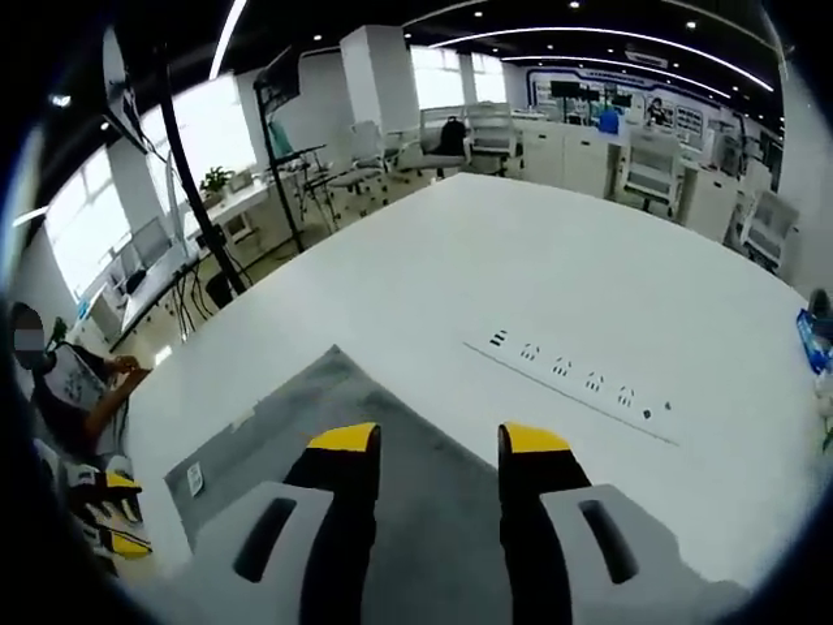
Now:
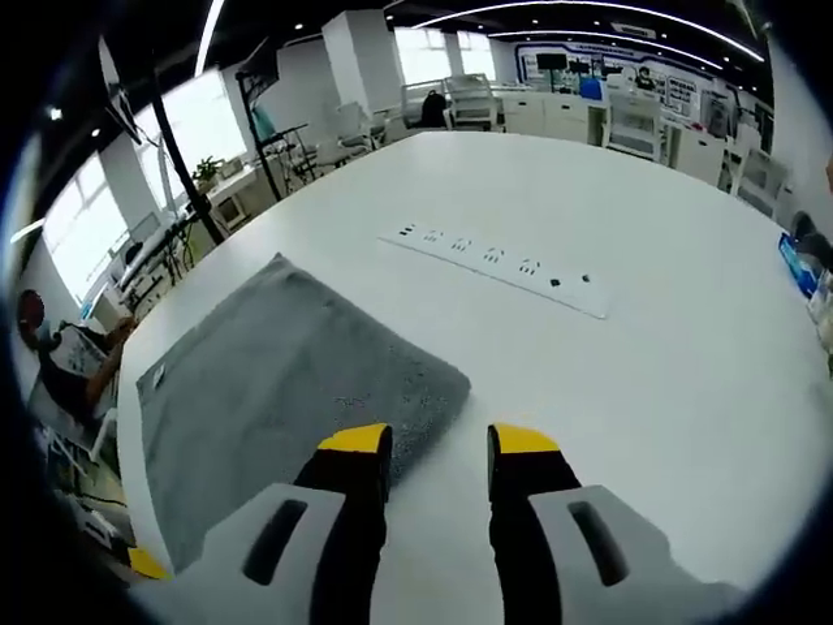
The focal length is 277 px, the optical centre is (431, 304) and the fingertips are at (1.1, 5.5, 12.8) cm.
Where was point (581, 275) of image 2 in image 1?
[663, 402]
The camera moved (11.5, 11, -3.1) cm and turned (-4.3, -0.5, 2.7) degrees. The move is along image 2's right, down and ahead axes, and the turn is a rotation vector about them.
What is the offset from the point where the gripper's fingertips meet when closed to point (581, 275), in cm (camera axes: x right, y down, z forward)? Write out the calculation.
Match in image 1: (663, 402)
Lens distortion: too large to triangulate
Depth ≈ 24.8 cm
Right of the camera ≈ 15.0 cm
Down from the camera ≈ -2.9 cm
From the fingertips = (right, down, depth) - fingertips = (15.0, -2.9, 24.8) - (1.1, 5.5, 12.8) = (13.9, -8.4, 12.0) cm
Is that point where the fingertips would close? no
